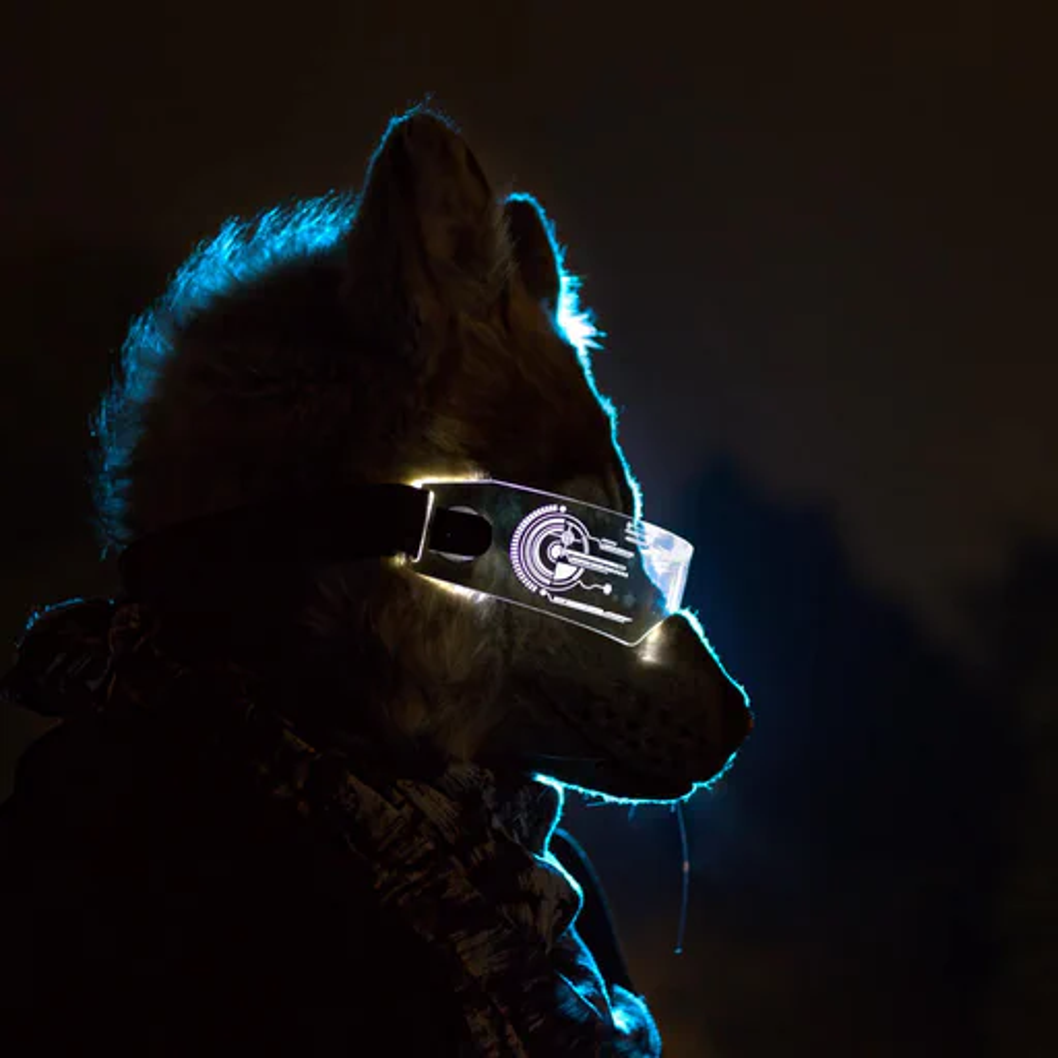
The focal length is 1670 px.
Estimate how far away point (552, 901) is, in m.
0.842
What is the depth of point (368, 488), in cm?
81.1
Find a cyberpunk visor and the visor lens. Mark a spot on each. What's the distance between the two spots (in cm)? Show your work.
Cyberpunk visor: pixel (434, 546), depth ~ 82.1 cm
Visor lens: pixel (565, 558), depth ~ 84.3 cm
Gap across the image ~ 6.5 cm
Depth gap = 84.3 - 82.1 = 2.2 cm
Total distance = sqrt(gap across the image**2 + depth gap**2) = sqrt(6.5**2 + 2.2**2) = 6.9 cm
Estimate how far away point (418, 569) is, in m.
0.824
